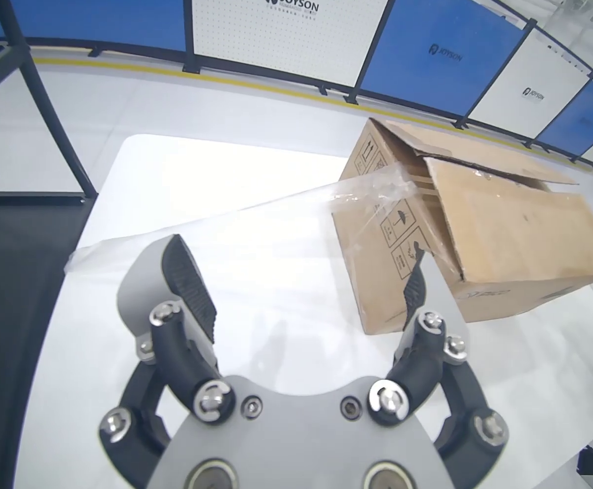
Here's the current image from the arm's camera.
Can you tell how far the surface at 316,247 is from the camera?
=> Close to 364 millimetres.
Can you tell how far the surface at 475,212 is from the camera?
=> Close to 203 millimetres.
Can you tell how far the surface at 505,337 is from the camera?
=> Close to 345 millimetres.
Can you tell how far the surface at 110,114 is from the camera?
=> Close to 1355 millimetres.
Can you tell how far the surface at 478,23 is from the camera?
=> Close to 1740 millimetres.
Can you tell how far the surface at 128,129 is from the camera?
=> Close to 1316 millimetres.
